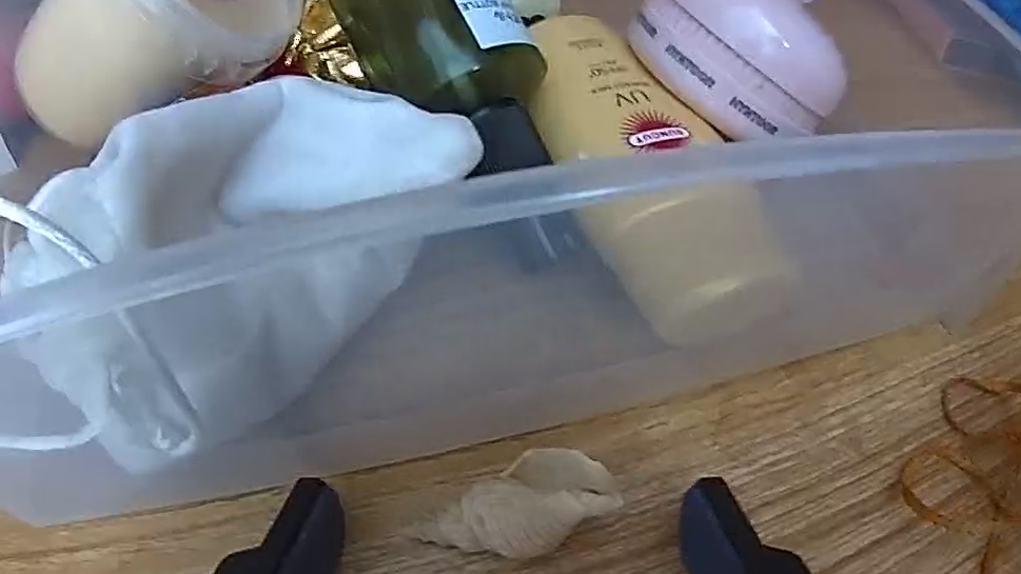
(1) Should a centred tool travel towards or away from the right side of the frame to grab the bin at x=726, y=162?
Solution: towards
(2) If someone blew on the bin at x=726, y=162 from the side facing away from the middle of the photo, which way would it drift in the image, left or right?
Solution: left
